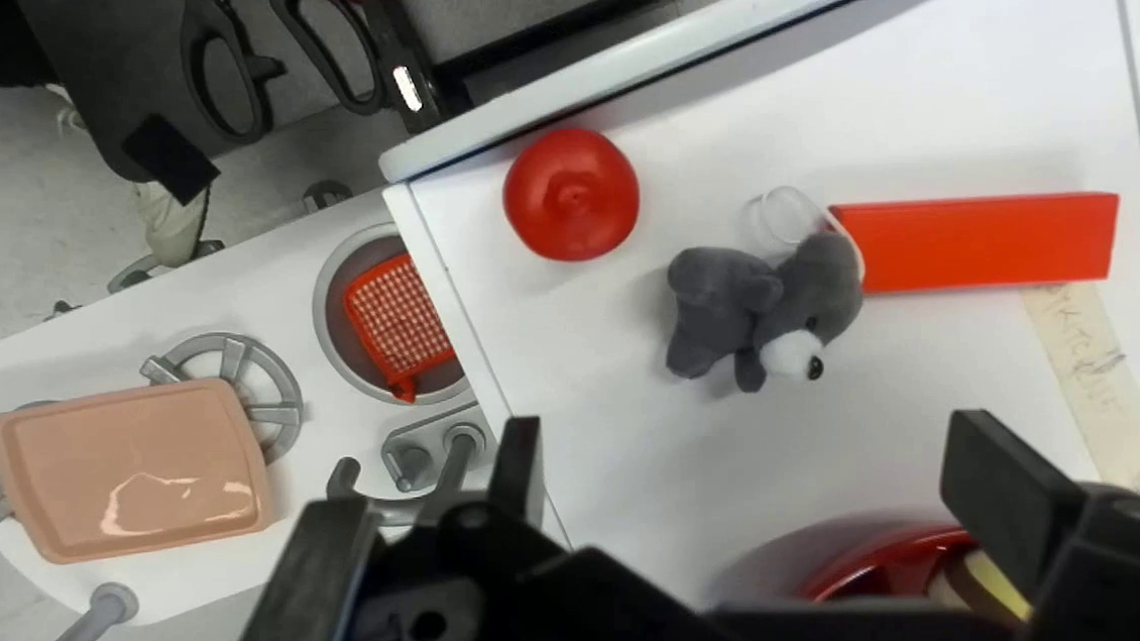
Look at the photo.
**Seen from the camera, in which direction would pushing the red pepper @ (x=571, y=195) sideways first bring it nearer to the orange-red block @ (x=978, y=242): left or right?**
right

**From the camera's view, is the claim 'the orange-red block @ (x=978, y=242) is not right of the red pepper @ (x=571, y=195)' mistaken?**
yes

